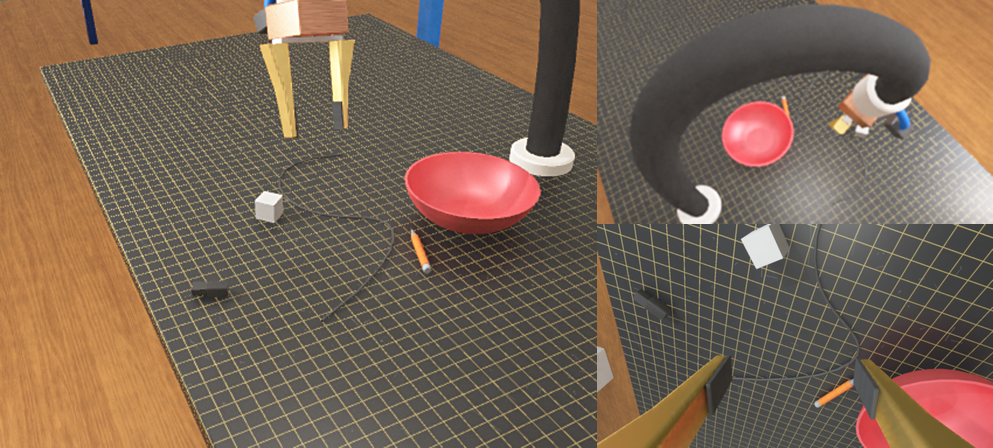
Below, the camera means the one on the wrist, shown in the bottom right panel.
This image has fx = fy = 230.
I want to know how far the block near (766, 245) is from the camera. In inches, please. roughly 7.7 in
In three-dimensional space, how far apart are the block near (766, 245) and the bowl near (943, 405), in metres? roughly 0.279 m
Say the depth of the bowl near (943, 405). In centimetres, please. roughly 29.0 cm
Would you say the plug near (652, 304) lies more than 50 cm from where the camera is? nope
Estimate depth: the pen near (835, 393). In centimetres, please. roughly 31.0 cm
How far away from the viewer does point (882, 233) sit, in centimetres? roughly 19.8 cm
